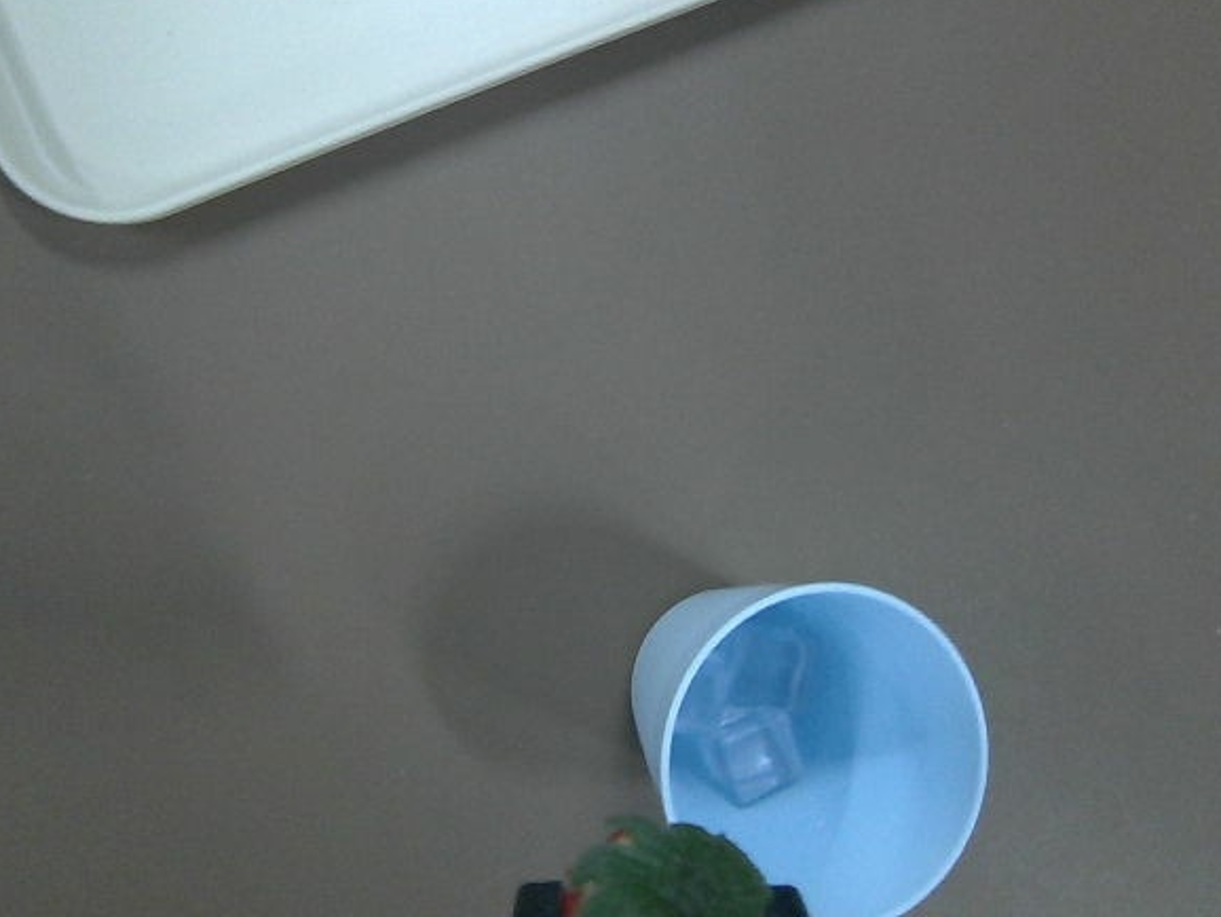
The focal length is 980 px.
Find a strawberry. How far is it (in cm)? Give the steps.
Position in the image: (664, 875)
Endpoints: (573, 867), (757, 867)
Apparent size = 757 - 573 = 184 px
Real size: about 2.7 cm
Depth = focal length * real size / apparent size = 980 * 2.7 / 184 = 14.4 cm
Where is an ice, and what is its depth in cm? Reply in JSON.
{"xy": [748, 749], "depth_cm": 28.3}
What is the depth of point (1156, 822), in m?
0.320
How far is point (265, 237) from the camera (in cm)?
28.6
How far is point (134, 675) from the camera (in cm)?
27.1
